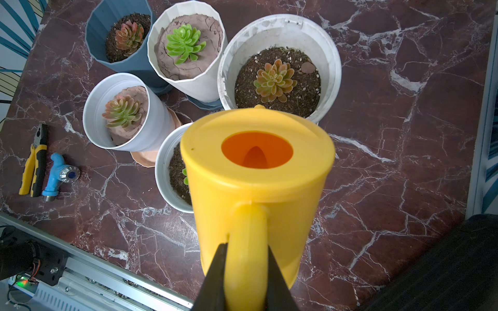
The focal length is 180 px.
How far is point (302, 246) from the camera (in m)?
0.111
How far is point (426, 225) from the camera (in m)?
0.313
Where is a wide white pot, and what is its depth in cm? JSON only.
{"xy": [284, 30], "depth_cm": 26.1}
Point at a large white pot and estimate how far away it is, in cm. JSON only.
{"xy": [199, 87], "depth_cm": 30.6}
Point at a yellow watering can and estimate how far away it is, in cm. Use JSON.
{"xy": [253, 202], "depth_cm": 7.6}
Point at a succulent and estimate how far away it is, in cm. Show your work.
Location: (182, 41)
Endpoints: (167, 53), (199, 37)
Size in the image = sqrt((199 - 167)^2 + (53 - 37)^2) = 36 px
Physical size ≈ 5.9 cm
Depth = focal length * physical size / size in the image = 180 * 5.9 / 36 = 29.5 cm
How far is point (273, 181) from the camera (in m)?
0.076
